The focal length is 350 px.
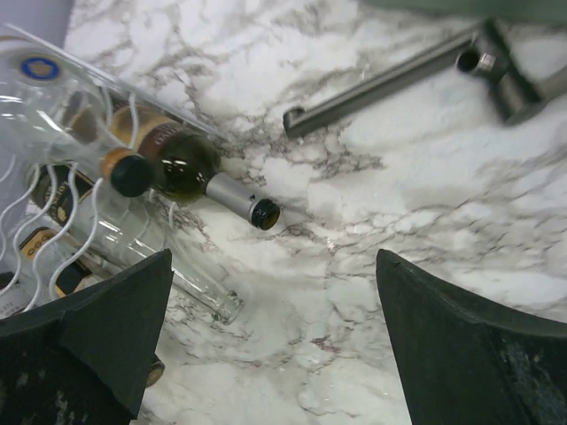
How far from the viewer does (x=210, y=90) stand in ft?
1.371

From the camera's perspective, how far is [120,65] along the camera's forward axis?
0.501 m

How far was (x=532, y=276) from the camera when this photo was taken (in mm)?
255

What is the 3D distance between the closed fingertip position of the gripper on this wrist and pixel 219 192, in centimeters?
18.3

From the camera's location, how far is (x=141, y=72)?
47.8 centimetres

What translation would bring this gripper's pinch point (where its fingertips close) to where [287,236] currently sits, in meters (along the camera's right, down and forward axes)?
(0.007, 0.002, 0.197)

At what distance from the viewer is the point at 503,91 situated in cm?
25.9

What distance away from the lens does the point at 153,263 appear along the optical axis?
0.426 feet

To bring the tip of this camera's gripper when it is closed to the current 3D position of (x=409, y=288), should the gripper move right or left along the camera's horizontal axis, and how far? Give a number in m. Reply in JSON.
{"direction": "right", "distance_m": 0.045}

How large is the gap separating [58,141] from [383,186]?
26.4 centimetres

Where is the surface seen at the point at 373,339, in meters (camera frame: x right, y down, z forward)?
(0.075, 0.107, 0.297)

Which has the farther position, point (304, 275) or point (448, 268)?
point (304, 275)

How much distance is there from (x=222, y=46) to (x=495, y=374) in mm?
441

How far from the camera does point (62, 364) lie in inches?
3.01

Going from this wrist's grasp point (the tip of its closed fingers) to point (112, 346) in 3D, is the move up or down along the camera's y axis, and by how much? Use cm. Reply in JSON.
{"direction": "down", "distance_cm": 1.8}

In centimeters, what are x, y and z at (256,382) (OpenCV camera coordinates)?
(-2.9, 16.4, 33.8)

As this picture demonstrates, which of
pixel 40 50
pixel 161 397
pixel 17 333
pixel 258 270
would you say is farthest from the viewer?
pixel 161 397

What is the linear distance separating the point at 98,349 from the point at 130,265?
28.6cm

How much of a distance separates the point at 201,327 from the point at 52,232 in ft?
0.713

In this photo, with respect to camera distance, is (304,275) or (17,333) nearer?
(17,333)

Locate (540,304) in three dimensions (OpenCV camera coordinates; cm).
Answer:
(18.6, 6.5, 25.0)

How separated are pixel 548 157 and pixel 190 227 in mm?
346

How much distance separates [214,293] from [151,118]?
190 millimetres

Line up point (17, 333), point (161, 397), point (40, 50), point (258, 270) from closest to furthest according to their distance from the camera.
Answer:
point (17, 333) → point (40, 50) → point (258, 270) → point (161, 397)

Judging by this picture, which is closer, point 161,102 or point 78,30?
point 161,102

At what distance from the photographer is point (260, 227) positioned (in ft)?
0.997

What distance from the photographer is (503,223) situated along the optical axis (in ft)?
0.878
